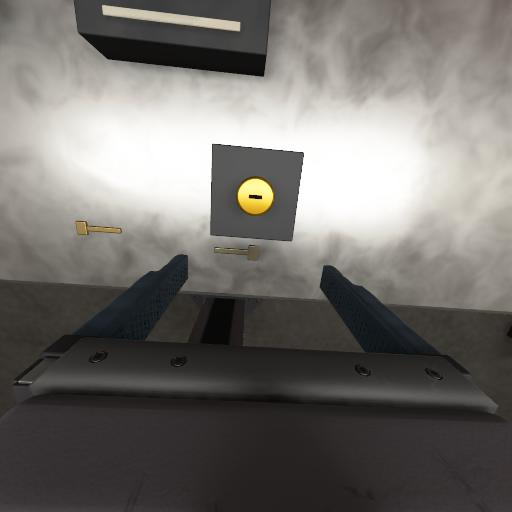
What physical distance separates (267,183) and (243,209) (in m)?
0.046

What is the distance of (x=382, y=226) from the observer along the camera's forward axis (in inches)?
13.62

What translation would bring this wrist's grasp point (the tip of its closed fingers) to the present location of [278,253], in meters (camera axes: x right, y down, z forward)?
(0.038, -0.019, 0.148)

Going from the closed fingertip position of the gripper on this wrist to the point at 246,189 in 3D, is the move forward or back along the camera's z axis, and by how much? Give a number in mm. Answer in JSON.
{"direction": "forward", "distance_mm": 74}

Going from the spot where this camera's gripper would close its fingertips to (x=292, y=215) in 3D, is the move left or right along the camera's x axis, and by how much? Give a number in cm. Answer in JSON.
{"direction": "right", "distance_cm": 5.6}

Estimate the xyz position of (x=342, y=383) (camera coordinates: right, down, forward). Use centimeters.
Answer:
(2.6, 3.8, 6.4)

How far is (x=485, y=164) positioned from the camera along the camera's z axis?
32.1 cm

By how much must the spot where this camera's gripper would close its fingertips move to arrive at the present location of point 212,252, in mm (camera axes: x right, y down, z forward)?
(-71, -21, 145)

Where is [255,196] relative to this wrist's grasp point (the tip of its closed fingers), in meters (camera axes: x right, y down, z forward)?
(0.000, -0.094, 0.075)

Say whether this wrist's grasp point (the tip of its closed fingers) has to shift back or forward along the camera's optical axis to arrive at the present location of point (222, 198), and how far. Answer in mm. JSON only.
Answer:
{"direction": "forward", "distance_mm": 110}

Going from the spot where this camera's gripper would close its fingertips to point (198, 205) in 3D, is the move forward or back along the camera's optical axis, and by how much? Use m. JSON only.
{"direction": "forward", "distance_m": 0.122}

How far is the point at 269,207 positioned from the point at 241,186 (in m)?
0.046

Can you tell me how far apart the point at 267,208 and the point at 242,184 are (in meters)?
0.045

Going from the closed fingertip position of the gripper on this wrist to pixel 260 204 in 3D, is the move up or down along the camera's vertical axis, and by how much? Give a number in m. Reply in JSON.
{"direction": "up", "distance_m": 0.084}

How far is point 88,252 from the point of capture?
0.348 metres

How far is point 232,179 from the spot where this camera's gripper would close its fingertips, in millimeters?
165

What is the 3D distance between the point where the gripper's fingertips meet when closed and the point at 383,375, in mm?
147

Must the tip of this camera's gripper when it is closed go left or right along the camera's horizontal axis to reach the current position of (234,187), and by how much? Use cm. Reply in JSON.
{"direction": "left", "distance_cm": 3.1}

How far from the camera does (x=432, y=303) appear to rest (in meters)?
0.392

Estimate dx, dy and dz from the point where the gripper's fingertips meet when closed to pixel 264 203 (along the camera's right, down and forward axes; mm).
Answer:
(12, -85, 80)
